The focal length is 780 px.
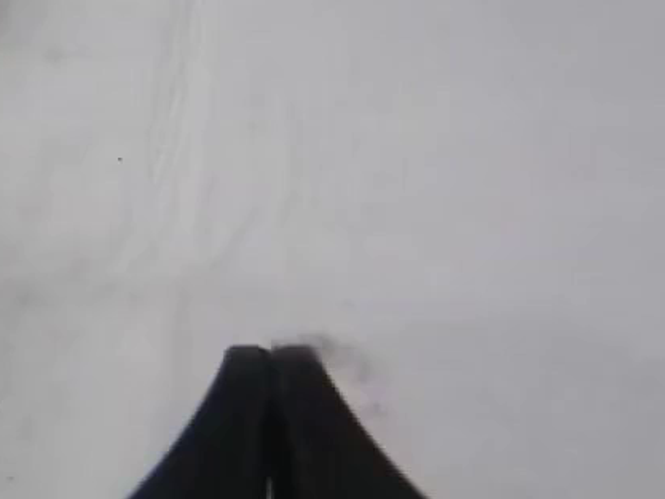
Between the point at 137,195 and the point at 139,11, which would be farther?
the point at 139,11

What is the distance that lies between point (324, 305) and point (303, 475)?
19.2 centimetres

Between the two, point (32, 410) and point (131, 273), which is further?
point (131, 273)

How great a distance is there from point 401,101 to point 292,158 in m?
0.07

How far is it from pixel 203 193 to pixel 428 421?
0.12 m

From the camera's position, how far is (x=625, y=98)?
382mm

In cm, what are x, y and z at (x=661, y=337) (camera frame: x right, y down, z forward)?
(11.2, 2.9, 28.3)

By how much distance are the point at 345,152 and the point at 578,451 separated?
0.15m

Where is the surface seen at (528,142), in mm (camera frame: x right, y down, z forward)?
(86, -48, 351)

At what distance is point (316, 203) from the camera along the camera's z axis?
1.013 feet

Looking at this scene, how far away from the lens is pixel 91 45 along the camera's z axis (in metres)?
0.37

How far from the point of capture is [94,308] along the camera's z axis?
26.2 centimetres

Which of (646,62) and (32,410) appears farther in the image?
(646,62)

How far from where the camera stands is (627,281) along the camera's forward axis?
0.982 ft

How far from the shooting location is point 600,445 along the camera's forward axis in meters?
0.25

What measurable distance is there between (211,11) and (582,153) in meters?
0.20

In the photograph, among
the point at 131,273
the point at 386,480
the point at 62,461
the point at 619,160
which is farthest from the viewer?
the point at 619,160

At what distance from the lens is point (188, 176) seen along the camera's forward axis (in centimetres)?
31.1

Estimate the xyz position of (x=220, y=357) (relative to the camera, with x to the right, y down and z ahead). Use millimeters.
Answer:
(-36, 35, 255)

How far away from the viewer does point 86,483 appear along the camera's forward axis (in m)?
0.22

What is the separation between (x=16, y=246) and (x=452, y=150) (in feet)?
0.60

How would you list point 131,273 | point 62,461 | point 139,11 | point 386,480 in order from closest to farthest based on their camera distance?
point 386,480, point 62,461, point 131,273, point 139,11

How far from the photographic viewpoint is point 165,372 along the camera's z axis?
249 mm
